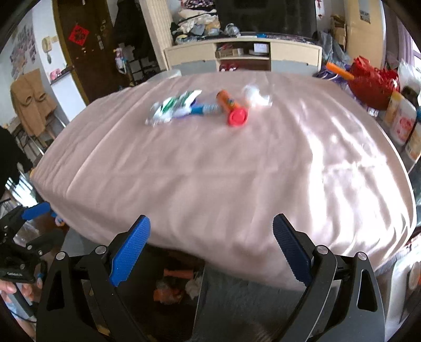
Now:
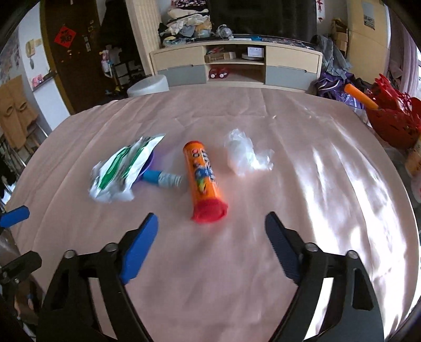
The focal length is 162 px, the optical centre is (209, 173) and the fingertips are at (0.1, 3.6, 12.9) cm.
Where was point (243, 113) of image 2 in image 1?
[252, 83]
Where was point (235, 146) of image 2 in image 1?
[248, 90]
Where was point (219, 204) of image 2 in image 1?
[243, 110]
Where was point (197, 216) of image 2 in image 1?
[230, 117]
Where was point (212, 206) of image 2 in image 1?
[239, 110]
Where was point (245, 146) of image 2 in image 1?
[254, 90]
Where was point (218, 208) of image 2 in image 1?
[242, 112]
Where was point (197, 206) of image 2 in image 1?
[230, 112]
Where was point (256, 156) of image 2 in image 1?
[261, 96]
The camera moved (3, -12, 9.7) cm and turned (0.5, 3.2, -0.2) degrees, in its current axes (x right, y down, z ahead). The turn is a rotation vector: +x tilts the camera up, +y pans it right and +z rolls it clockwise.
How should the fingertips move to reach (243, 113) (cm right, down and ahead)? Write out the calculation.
Match in image 1: (252, 83)
Lens distortion: too large to triangulate
Estimated depth ≈ 27.1 cm
Right of the camera ≈ 6.0 cm
Down from the camera ≈ -10.6 cm
From the fingertips = (right, down, depth) − fingertips = (6.0, -10.6, 27.1) − (0.1, 3.6, 12.9) = (5.9, -14.2, 14.2) cm
Between the fingers? no
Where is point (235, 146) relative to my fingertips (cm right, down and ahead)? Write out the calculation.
Match in image 1: (248, 90)
Lens distortion: too large to triangulate
Estimated depth ≈ 17.2 cm
Right of the camera = (x − centre x) × depth ÷ focal length = (235 − 209) × 17.2 ÷ 162 = 2.8 cm
Down from the camera = (y − centre y) × depth ÷ focal length = (146 − 173) × 17.2 ÷ 162 = -2.9 cm
From the fingertips = (right, down, depth) − fingertips = (2.8, -2.9, 17.2) − (0.1, 3.6, 12.9) = (2.7, -6.5, 4.3) cm
Between the fingers? no
